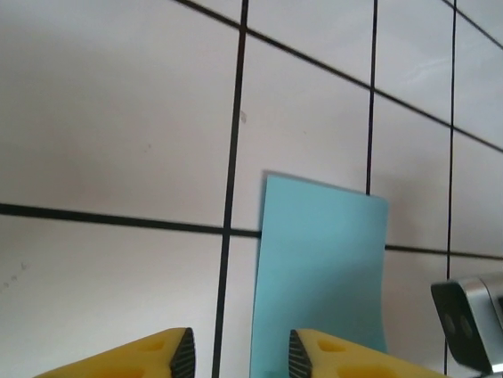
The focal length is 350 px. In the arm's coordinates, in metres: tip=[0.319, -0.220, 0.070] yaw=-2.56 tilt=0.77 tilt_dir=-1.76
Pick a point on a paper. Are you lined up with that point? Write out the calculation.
Paper: pixel (323, 267)
Going straight down, the gripper lands at: (156, 306)
Offset right in the image ≈ 0.096 m
Offset up in the image ≈ 0.011 m
Image right, in the arm's axes = (cos(yaw), sin(yaw)) = (cos(-2.56), sin(-2.56)) = (-0.836, -0.549)
Image up, in the arm's axes = (-sin(yaw), cos(yaw)) = (0.549, -0.836)
Move = offset right × image right + offset up × image up = 0.096 × (-0.836, -0.549) + 0.011 × (0.549, -0.836) = (-0.074, -0.062) m
Target = tip + move = (0.319, -0.220) + (-0.074, -0.062) = (0.245, -0.282) m
Distance to move = √((-0.074)² + (-0.062)²) = 0.097 m
Lined up (within 0.02 m)? 0.097 ≥ 0.02, so no
